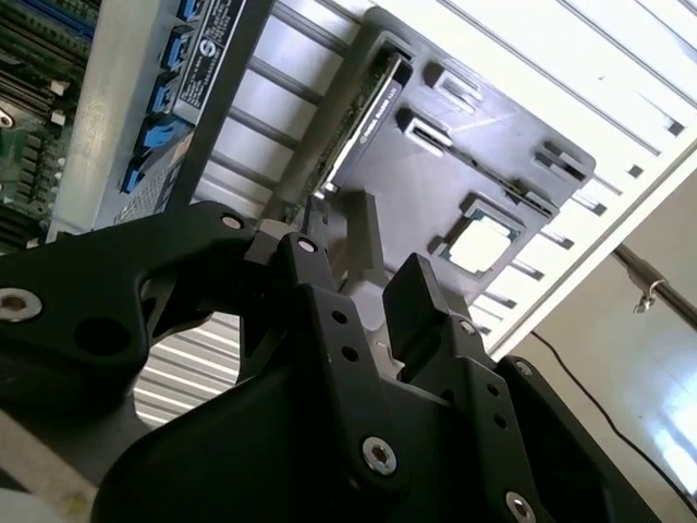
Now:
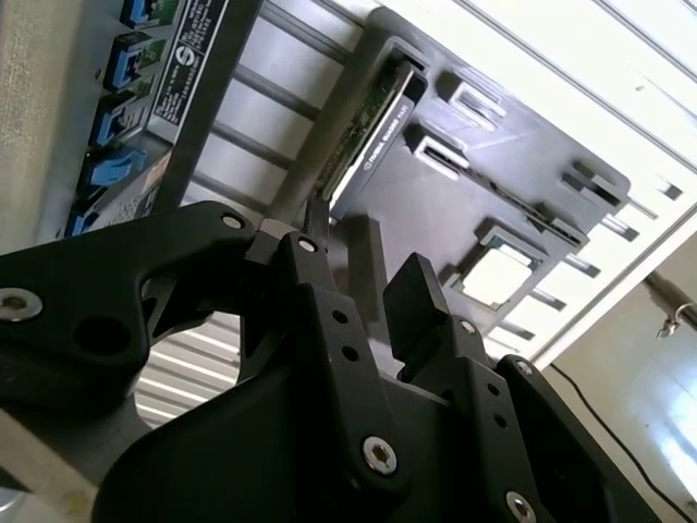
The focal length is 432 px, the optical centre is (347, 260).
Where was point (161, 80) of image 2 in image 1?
[187, 68]
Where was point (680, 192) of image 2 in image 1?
[641, 171]
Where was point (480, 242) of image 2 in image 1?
[464, 214]
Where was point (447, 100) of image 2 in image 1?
[432, 87]
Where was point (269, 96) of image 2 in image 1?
[278, 84]
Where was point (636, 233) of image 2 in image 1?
[604, 208]
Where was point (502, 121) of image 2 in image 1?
[481, 105]
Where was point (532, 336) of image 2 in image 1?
[514, 304]
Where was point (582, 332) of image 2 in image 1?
[559, 301]
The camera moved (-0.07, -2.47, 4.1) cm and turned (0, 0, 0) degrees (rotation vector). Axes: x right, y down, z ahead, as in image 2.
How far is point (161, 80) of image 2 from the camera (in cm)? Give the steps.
Match in image 1: (187, 68)
Lens distortion: small
Corrected for the turn = (187, 68) rotated by (0, 0, 0) degrees = (187, 68)
Shift in x = 187 - 161 = 26 px
Pixels from centre = 187 - 347 = -160 px
Depth = (focal length · move right - pixels from centre · move ahead) / shift = (432 · (-0.07) - (-160) · 4.1) / 26 = (-30.24 - (-656)) / 26 = 625.76 / 26 = 24.1 cm
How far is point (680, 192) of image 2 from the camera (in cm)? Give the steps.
Match in image 1: (641, 171)
Lens distortion: small
Corrected for the turn = (641, 171) rotated by (0, 0, 0) degrees = (641, 171)
Shift in x = 641 - 680 = -39 px
Pixels from centre = 641 - 347 = 294 px
Depth = (focal length · move right - pixels from centre · move ahead) / shift = (432 · (-0.07) - 294 · 4.1) / (-39) = (-30.24 - 1205.4) / (-39) = -1235.64 / (-39) = 31.7 cm
